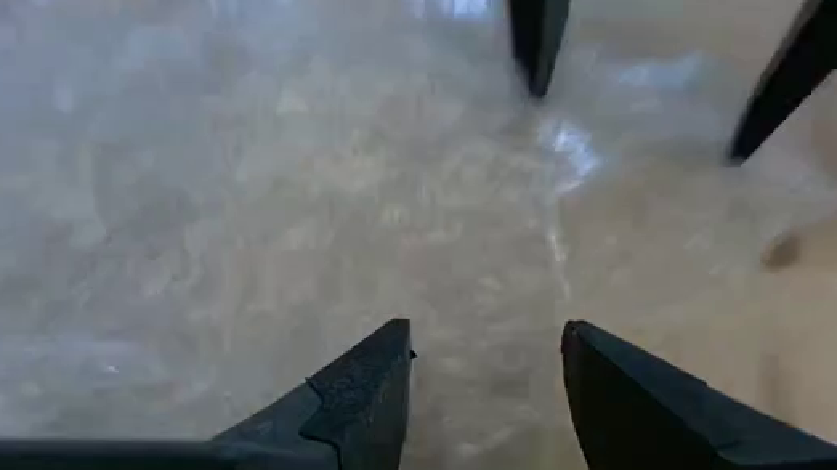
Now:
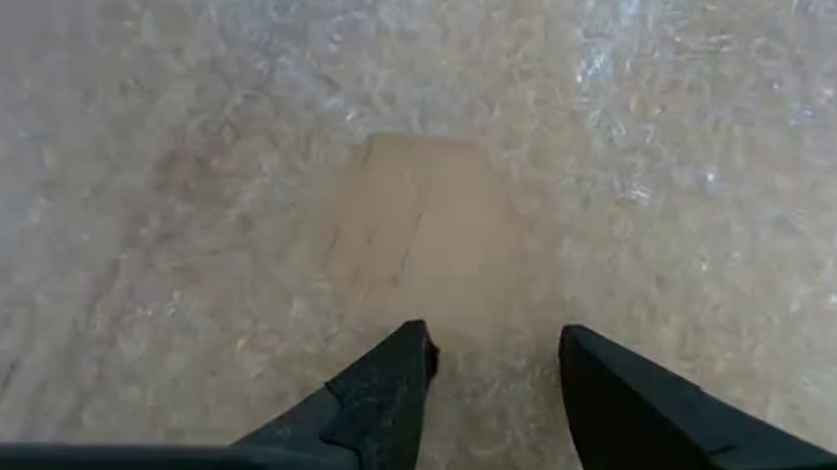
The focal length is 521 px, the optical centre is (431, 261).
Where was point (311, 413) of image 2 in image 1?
on the gripper
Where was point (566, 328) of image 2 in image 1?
on the gripper
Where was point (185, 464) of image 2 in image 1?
on the gripper
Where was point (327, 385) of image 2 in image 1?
on the gripper
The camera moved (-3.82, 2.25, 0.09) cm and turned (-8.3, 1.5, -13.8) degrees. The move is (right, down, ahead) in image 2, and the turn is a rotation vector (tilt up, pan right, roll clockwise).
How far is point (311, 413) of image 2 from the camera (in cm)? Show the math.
Match in image 1: it moves with the camera, so can't triangulate
Depth by eye ≈ 6.8 cm
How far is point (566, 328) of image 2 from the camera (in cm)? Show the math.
Match in image 1: it moves with the camera, so can't triangulate
Depth by eye ≈ 10.8 cm
